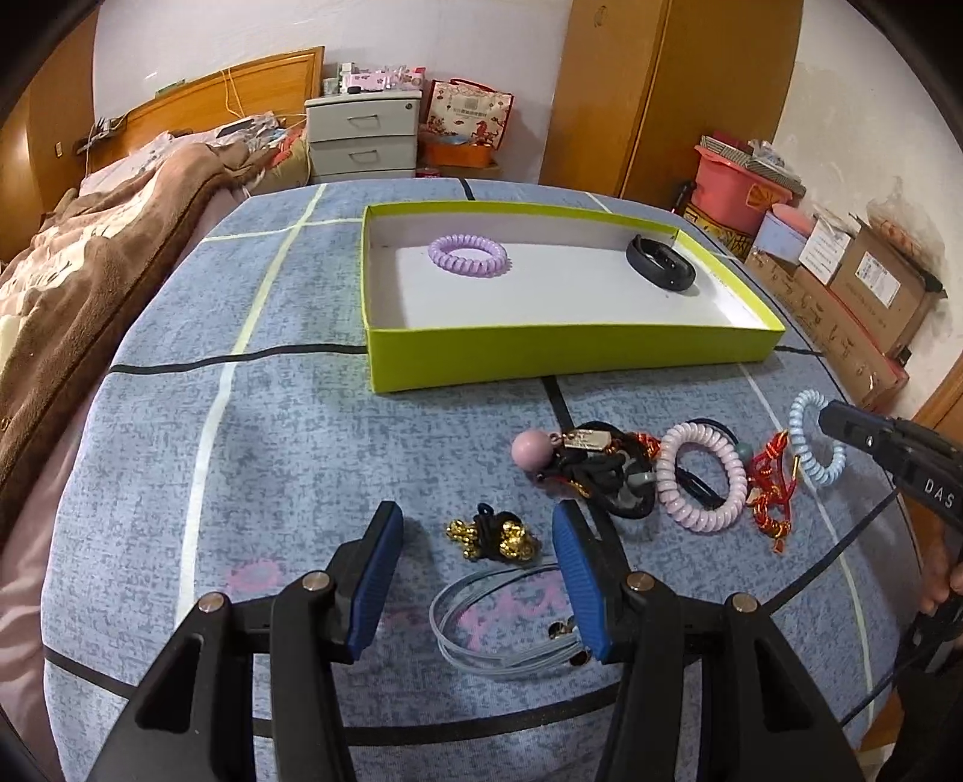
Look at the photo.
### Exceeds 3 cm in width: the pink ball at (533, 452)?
No

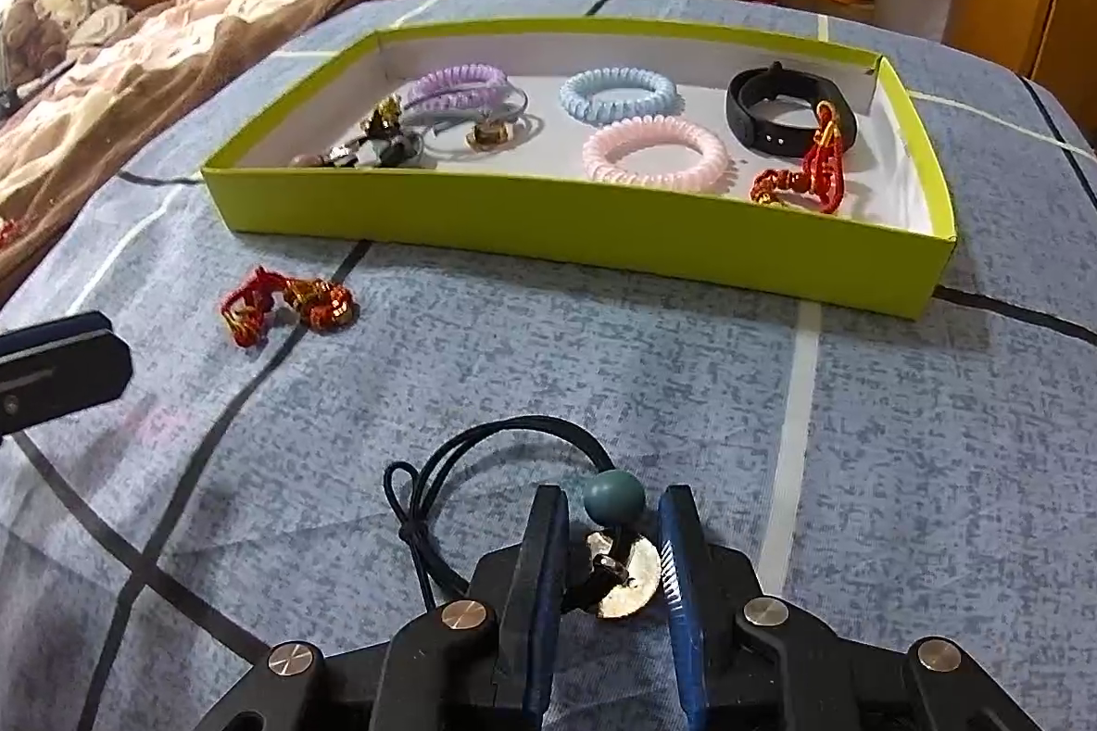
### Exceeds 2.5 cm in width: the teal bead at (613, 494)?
No

